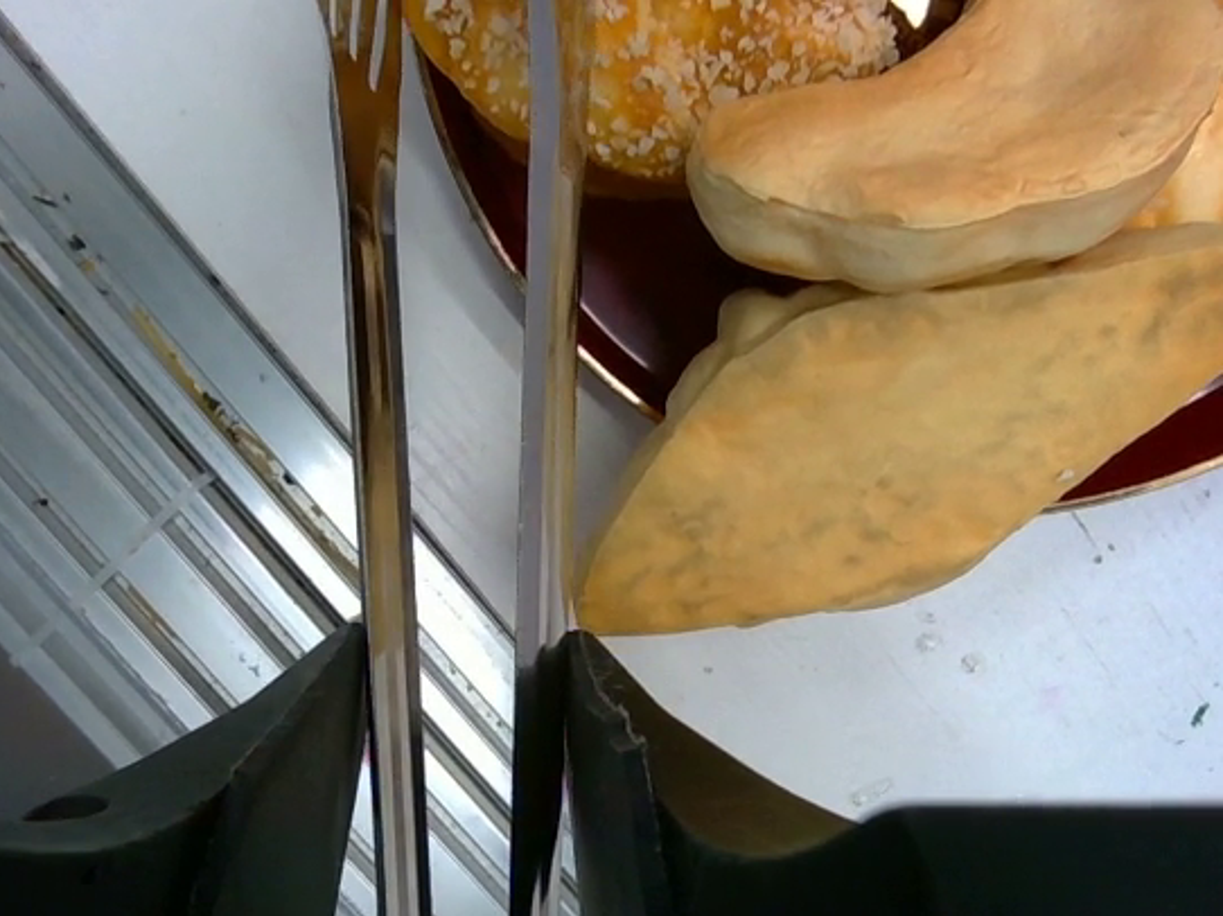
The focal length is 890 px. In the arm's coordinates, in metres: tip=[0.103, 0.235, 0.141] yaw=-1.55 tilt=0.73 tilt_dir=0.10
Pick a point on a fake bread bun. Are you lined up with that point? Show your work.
Fake bread bun: pixel (1005, 147)
Spot straight below the gripper: (512, 540)
Gap right in the picture ≈ 0.092 m
Gap up in the picture ≈ 0.087 m
Picture right, in the arm's axes = (cos(yaw), sin(yaw)) = (cos(-1.55), sin(-1.55)) = (0.021, -1.000)
Picture up, in the arm's axes = (-sin(yaw), cos(yaw)) = (1.000, 0.021)
Move = gap right × picture right + gap up × picture up = 0.092 × (0.021, -1.000) + 0.087 × (1.000, 0.021) = (0.089, -0.090) m
Target = tip + move = (0.103, 0.235) + (0.089, -0.090) = (0.192, 0.145) m
Length of the move = √(0.089² + (-0.090)²) = 0.127 m
Lined up (within 0.02 m)? 0.127 ≥ 0.02, so no
